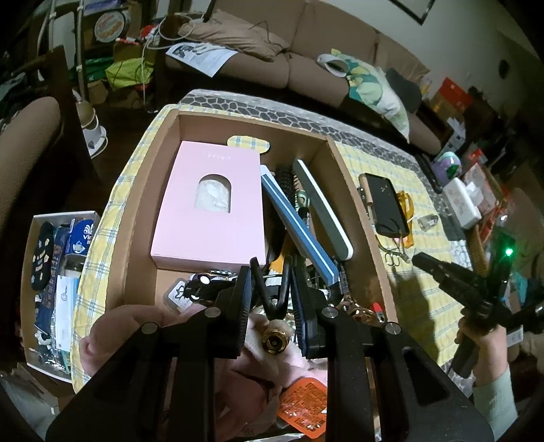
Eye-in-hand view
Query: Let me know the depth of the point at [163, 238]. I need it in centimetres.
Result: Its depth is about 18.3 centimetres.
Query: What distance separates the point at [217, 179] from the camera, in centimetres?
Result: Estimated at 25.1 centimetres.
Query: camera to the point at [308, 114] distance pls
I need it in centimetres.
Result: The camera is 52.1 centimetres from the point at [308, 114].
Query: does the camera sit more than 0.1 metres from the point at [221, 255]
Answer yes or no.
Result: yes
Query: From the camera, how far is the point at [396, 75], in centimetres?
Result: Estimated at 107.2 centimetres.
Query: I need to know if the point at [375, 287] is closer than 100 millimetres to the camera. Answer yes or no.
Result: no
